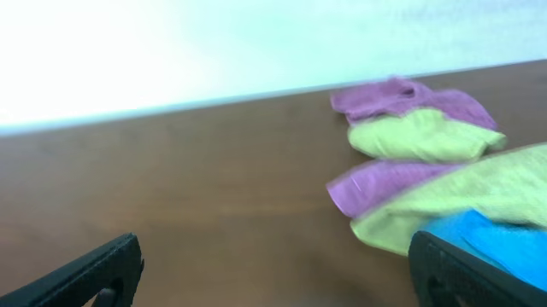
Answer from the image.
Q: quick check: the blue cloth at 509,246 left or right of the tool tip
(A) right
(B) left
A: A
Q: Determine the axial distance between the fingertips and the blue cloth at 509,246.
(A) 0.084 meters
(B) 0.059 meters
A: A
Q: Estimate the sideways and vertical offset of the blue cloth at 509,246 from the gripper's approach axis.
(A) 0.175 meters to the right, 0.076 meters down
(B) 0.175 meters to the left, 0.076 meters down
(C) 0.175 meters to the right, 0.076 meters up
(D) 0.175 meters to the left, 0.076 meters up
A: A
